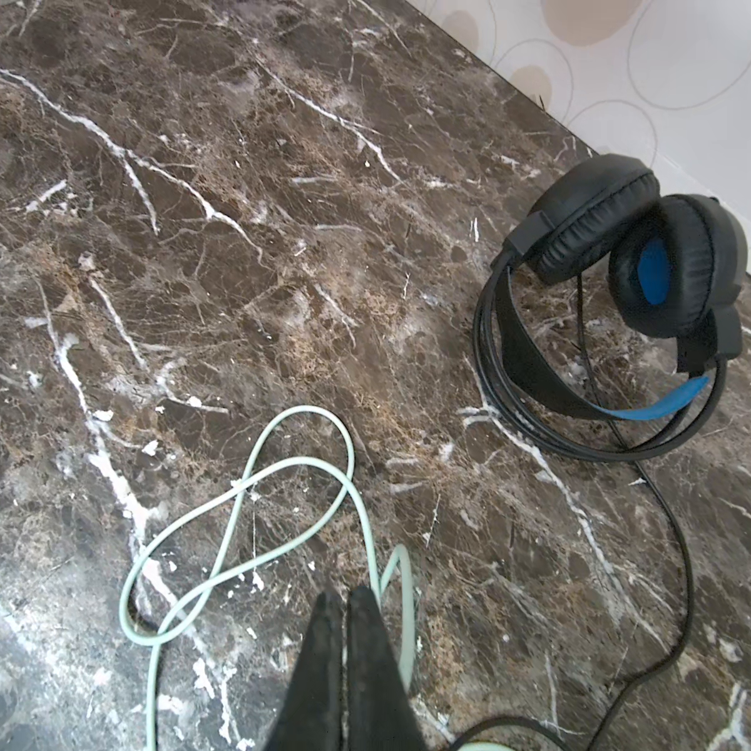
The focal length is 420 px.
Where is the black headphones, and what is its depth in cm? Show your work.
Pixel: (674, 241)
Opposite edges: (551, 450), (667, 196)
Size in the image = sqrt((667 - 551)**2 + (450 - 196)**2) = 279 px
Real size ~ 20.0 cm
Depth = focal length * real size / size in the image = 420 * 20.0 / 279 = 30.1 cm
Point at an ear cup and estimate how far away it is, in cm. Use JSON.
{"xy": [607, 189], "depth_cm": 29.5}
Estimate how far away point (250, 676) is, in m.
0.241
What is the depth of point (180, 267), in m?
0.333
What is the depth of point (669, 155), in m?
0.448
